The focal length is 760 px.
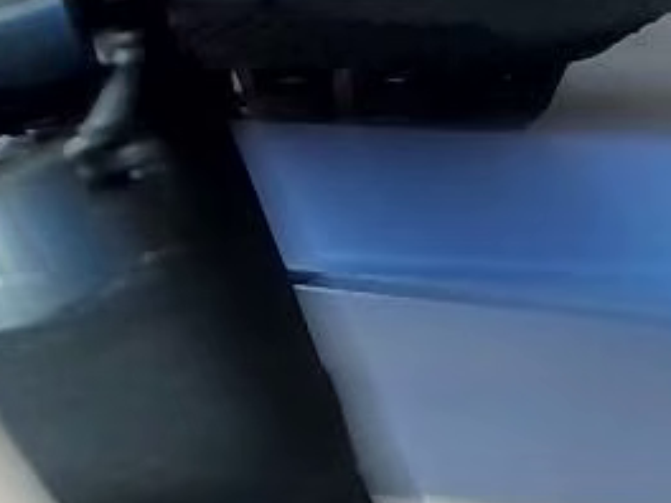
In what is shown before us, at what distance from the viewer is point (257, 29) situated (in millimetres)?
71

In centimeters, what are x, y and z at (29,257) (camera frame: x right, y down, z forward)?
(-2.2, 0.1, 5.5)

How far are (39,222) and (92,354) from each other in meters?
0.011

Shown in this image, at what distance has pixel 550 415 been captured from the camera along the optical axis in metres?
0.150

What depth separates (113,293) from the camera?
58 mm

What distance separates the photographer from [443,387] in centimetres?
14.2

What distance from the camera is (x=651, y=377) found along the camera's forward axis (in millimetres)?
123

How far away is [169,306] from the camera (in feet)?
0.201

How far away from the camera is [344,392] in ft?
0.293

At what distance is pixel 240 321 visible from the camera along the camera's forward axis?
6.6 centimetres

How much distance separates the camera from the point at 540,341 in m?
0.118

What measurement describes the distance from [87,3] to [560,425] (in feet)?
0.412

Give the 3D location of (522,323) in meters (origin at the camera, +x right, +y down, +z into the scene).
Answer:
(0.027, 0.011, 0.113)

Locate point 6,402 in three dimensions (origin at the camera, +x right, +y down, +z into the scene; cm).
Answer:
(-2.6, 1.2, 6.0)
